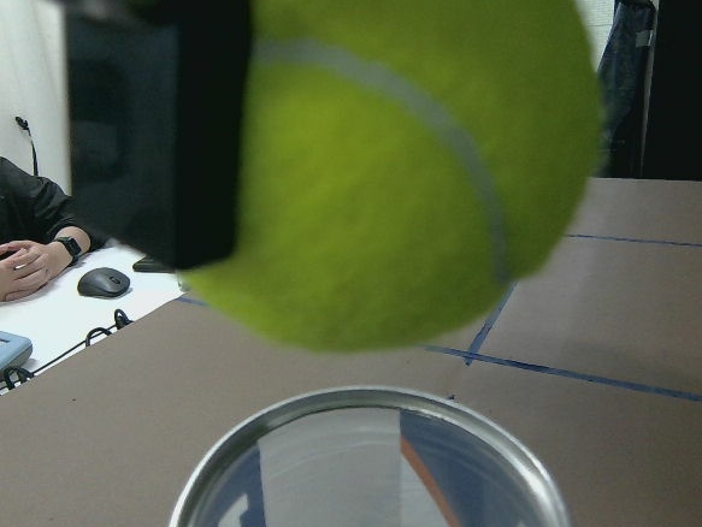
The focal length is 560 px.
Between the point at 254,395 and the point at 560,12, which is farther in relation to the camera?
the point at 254,395

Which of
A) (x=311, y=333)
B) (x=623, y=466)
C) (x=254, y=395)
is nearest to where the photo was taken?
(x=311, y=333)

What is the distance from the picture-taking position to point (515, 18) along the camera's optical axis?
9.5cm

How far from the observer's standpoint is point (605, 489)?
384 millimetres

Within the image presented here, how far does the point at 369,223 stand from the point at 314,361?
486mm

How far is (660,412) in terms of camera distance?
45.7cm

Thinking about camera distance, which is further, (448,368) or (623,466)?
(448,368)

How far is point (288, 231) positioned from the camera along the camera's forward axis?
103 millimetres

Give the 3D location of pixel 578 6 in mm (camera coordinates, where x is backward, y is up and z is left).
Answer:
(-99, 45, -40)

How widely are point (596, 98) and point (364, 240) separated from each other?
5.3cm

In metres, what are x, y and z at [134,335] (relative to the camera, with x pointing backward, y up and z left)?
(-0.657, -0.084, 0.255)

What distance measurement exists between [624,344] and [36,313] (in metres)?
0.92

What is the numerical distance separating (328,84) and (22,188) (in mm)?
1459

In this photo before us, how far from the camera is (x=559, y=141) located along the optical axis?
10.4cm

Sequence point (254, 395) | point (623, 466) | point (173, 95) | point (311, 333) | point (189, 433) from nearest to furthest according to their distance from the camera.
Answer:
point (173, 95), point (311, 333), point (623, 466), point (189, 433), point (254, 395)

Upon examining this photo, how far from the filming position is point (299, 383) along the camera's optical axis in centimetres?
53.5

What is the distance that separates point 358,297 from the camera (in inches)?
4.24

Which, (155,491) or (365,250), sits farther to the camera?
(155,491)

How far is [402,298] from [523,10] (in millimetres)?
55

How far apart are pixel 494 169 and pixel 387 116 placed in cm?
2.2

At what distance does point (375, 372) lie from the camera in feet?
1.79

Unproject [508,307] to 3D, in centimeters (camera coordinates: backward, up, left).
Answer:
(-65.6, -5.1, -18.4)

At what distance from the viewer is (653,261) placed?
29.63 inches
